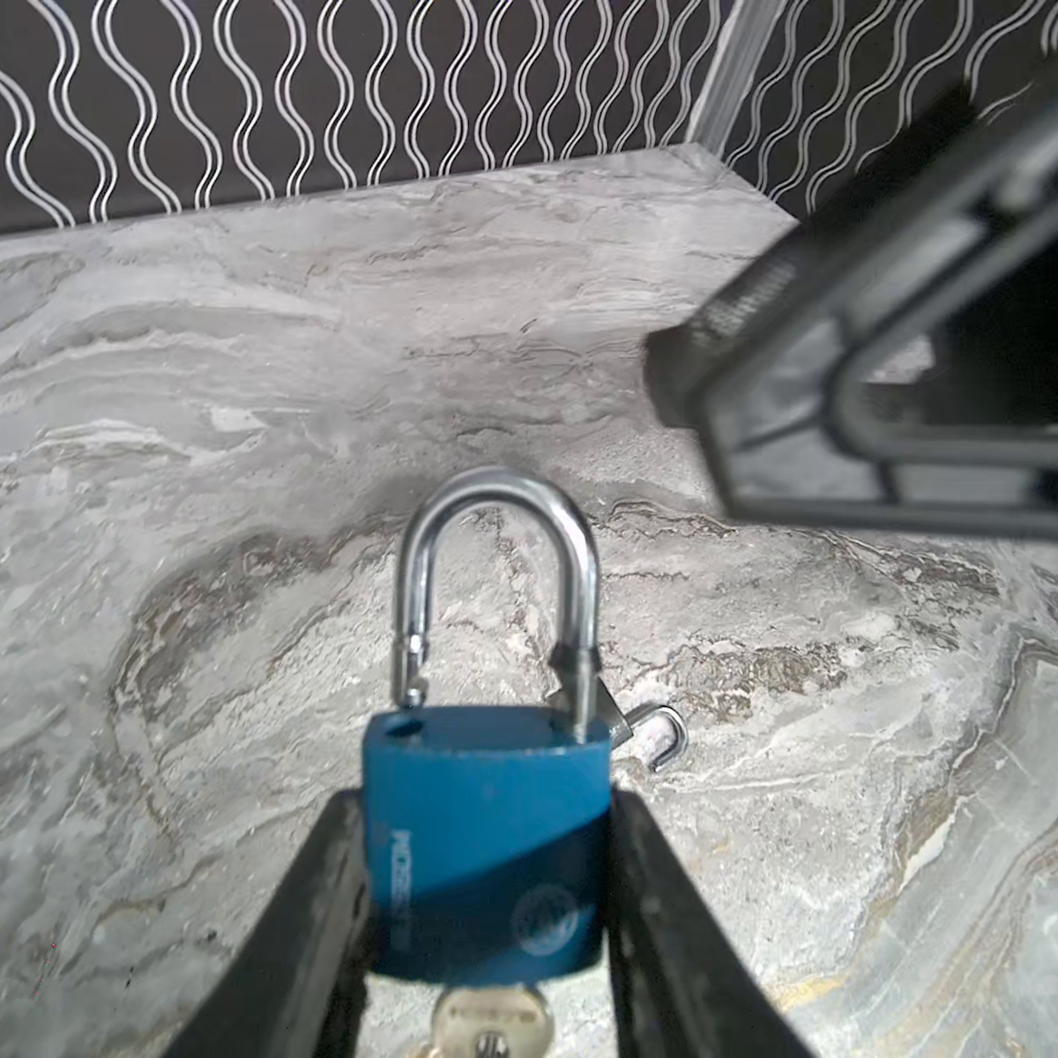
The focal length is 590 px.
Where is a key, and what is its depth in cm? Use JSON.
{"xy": [491, 1017], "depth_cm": 8.6}
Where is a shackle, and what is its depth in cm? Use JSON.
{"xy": [500, 495], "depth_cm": 9.1}
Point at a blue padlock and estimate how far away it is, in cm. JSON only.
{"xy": [487, 852], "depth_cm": 8.4}
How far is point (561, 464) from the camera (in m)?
0.40
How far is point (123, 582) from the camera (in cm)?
30.4
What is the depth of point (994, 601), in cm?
39.7
